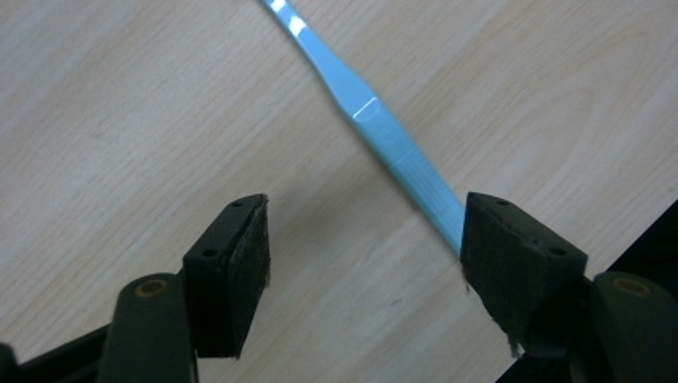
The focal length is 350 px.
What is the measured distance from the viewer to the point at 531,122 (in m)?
0.132

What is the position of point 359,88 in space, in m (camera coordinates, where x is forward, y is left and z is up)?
(0.119, -0.007, 0.035)

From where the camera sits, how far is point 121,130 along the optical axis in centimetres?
11.1

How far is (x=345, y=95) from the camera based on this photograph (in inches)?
4.68

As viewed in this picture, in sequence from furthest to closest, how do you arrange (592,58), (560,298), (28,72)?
(592,58), (28,72), (560,298)

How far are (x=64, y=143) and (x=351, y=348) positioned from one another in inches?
4.81

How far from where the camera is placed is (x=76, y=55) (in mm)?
106

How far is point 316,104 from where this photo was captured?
119 millimetres

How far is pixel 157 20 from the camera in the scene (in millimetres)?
108

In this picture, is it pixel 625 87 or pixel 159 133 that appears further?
pixel 625 87

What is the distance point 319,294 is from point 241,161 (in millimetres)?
56

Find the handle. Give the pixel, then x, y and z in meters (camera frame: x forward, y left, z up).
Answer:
(383,140), at (0.123, -0.016, 0.018)

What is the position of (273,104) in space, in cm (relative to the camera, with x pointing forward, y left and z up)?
(11.7, 2.2, 2.9)

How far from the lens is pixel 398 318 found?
136 mm

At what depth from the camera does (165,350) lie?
0.050 meters

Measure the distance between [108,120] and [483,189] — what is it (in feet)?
0.436

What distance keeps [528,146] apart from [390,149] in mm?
56

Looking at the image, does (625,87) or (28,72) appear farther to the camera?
(625,87)
